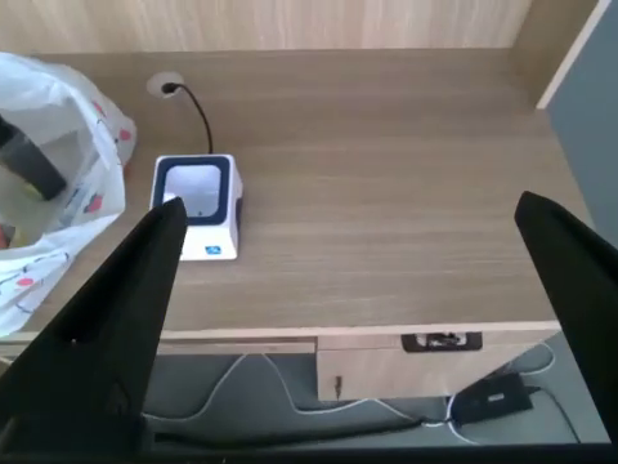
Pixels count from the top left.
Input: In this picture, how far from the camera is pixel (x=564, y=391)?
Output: Roughly 113.1 cm from the viewpoint.
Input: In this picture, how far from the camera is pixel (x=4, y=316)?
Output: Roughly 44.9 cm from the viewpoint.
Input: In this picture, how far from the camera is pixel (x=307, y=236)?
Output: Roughly 49.2 cm from the viewpoint.
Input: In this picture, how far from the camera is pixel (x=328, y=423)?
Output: Roughly 112.2 cm from the viewpoint.
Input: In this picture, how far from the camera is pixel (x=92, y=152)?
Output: Roughly 56.8 cm from the viewpoint.
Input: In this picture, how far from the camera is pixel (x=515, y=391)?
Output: Roughly 111.6 cm from the viewpoint.
